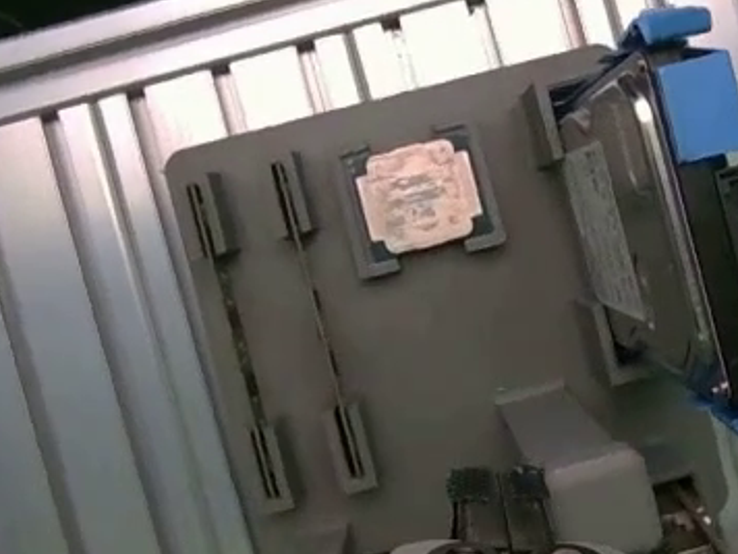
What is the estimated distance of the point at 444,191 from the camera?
0.344m

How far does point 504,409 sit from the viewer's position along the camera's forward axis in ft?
1.156

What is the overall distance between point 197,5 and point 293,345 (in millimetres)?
159

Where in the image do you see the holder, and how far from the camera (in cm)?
(469, 333), 36.0 cm

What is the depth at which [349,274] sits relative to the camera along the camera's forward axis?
1.188 feet

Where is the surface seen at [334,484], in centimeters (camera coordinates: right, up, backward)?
(-1.4, -9.0, -36.7)

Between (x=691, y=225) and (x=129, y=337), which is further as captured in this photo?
(x=129, y=337)

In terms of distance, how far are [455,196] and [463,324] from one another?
0.058 meters

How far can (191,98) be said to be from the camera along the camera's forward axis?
1.216 feet

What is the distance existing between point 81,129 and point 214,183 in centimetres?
7.3

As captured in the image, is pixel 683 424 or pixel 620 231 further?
pixel 683 424

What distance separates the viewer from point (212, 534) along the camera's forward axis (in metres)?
0.381

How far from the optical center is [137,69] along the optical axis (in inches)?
14.67

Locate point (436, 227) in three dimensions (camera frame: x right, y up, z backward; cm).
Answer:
(2.9, 2.1, -34.6)

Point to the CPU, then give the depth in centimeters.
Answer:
[421,198], 34.5 centimeters

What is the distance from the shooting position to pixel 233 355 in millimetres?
369

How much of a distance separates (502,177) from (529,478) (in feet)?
0.747

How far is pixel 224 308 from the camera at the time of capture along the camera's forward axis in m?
0.351

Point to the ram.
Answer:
(318, 324)

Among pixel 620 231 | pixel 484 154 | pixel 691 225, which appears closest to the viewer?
pixel 691 225
